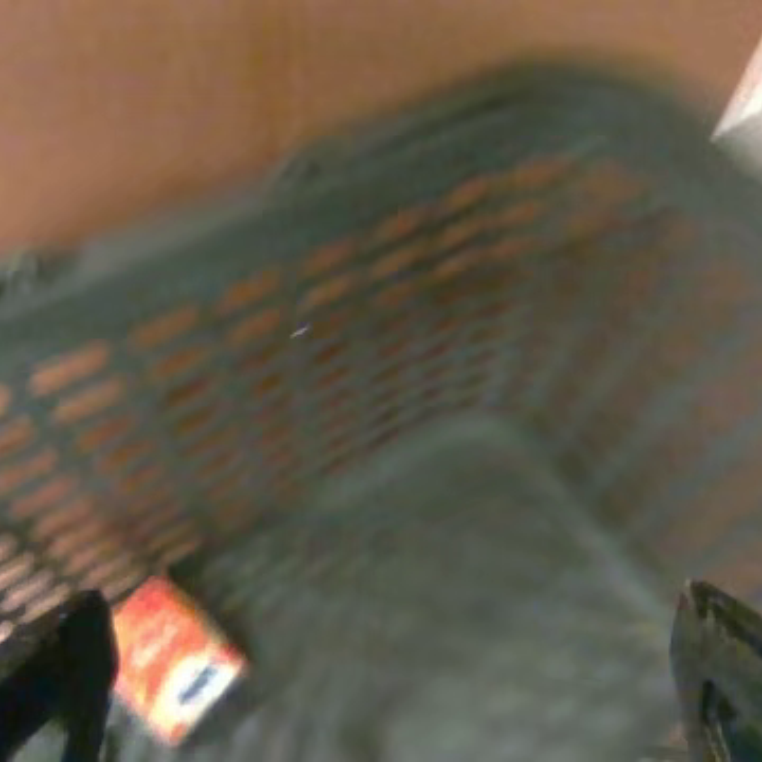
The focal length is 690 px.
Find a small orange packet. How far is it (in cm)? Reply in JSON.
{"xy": [183, 665], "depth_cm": 37.1}
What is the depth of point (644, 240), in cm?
31.9
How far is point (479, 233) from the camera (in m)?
0.323
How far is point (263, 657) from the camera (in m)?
0.395
